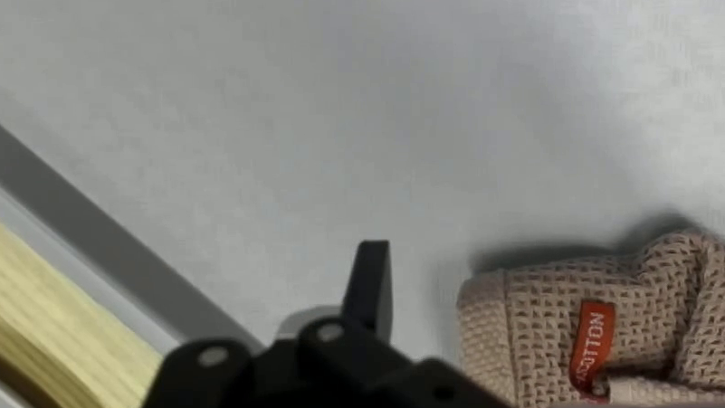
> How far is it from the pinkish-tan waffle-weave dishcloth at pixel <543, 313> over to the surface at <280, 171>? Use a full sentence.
Measured point to point, the pinkish-tan waffle-weave dishcloth at pixel <543, 313> and the surface at <280, 171> are 10.7 cm apart.
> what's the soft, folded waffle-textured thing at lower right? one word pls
Cloth
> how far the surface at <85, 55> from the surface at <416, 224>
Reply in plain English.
Straight-line distance, the surface at <85, 55> to the surface at <416, 224>: 13.1 cm.
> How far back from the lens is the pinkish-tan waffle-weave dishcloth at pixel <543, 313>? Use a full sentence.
In this image, the depth of the pinkish-tan waffle-weave dishcloth at pixel <543, 313> is roughly 21.8 cm.
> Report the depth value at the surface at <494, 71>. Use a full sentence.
The surface at <494, 71> sits 22.3 cm from the camera.
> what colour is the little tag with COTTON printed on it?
orange-red
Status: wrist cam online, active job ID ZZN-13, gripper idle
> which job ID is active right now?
ZZN-13
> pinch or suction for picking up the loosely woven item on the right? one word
Pinch
